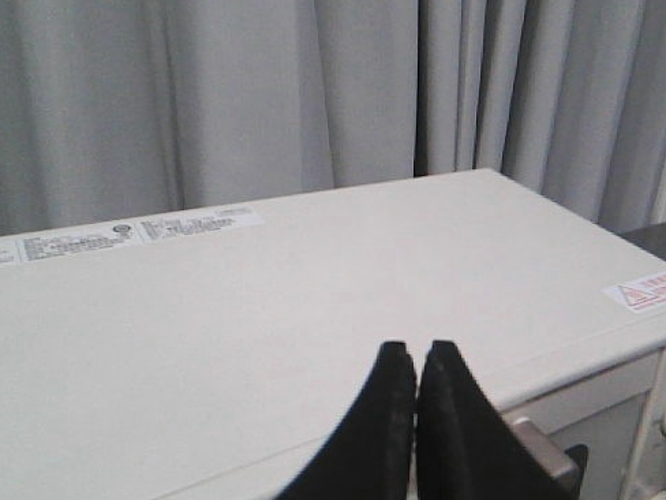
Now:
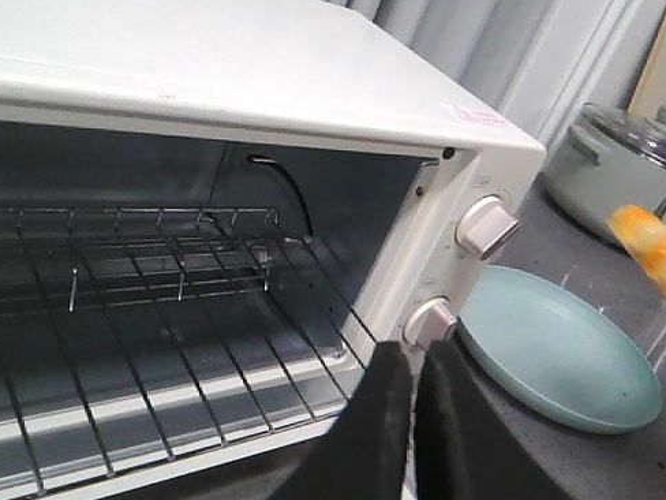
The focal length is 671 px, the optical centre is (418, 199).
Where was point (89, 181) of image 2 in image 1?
hidden
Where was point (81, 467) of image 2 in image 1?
out of view
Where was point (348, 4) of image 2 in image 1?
[481, 134]
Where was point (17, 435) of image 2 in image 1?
out of view
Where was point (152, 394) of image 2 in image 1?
out of view
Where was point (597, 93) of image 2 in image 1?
out of view
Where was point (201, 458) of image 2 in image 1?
out of view
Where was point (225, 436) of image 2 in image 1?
out of view
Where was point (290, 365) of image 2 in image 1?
out of view
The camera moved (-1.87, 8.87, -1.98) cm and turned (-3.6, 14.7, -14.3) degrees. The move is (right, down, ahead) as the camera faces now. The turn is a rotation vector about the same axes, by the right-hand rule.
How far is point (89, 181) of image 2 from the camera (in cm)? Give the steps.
Match in image 1: hidden, so can't triangulate
Depth ~ 43.9 cm
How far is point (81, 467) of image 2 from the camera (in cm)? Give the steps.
Match in image 1: out of view, so can't triangulate
Depth ~ 29.2 cm
